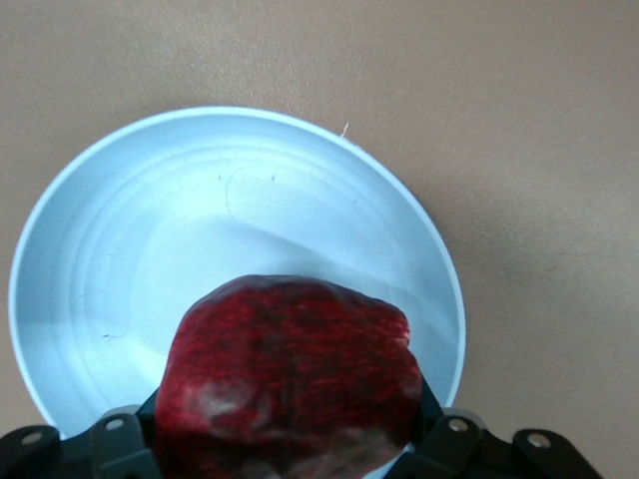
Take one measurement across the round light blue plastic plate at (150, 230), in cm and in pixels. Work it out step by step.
Real size ~ 18.3 cm
Opposite edges: (10, 282), (445, 246)
Apparent size = sqrt((445 - 10)**2 + (282 - 246)**2) = 436 px
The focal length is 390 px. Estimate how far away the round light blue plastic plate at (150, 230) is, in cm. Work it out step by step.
Depth = focal length * real size / apparent size = 390 * 18.3 / 436 = 16.4 cm
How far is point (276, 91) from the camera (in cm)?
16.9
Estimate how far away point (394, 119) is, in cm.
16.9
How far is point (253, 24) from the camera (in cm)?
16.3
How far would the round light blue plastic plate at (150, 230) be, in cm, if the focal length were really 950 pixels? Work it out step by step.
Depth = focal length * real size / apparent size = 950 * 18.3 / 436 = 39.9 cm
